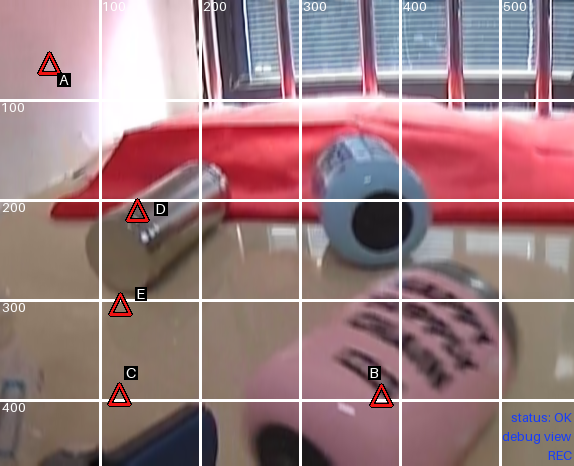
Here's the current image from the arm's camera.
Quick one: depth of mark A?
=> Roughly 84.6 centimetres from the viewpoint.
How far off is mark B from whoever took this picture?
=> Maybe 21.3 centimetres.
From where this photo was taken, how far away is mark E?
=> That's 48.1 centimetres.
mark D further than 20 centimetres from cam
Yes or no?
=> yes
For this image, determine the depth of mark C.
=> Roughly 36.6 centimetres.
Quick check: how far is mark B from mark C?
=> Roughly 20.7 centimetres in a straight line.
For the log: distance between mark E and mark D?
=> That's roughly 7.4 centimetres.
